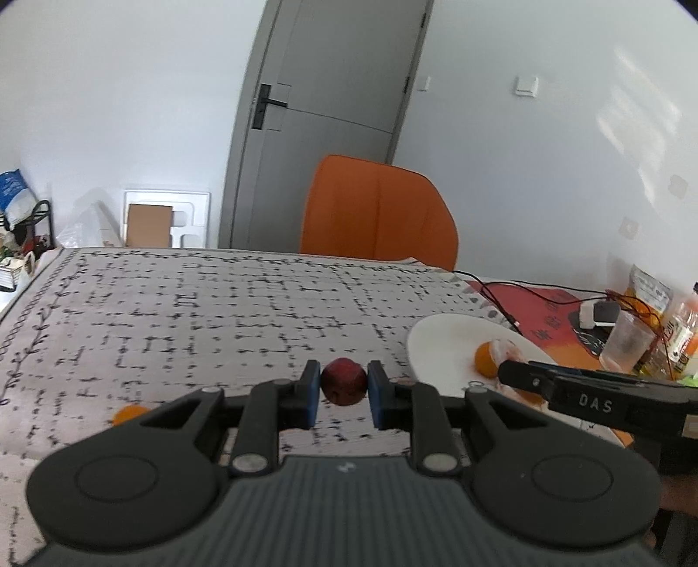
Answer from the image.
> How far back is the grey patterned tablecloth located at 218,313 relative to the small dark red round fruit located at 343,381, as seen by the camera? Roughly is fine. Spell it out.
nineteen centimetres
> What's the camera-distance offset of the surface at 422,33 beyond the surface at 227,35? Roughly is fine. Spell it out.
twenty-seven centimetres
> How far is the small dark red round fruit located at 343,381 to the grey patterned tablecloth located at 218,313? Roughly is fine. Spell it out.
twenty-four centimetres
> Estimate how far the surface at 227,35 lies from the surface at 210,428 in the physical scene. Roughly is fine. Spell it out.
one hundred seventy-three centimetres
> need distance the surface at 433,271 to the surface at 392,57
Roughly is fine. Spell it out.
one hundred fifty-one centimetres
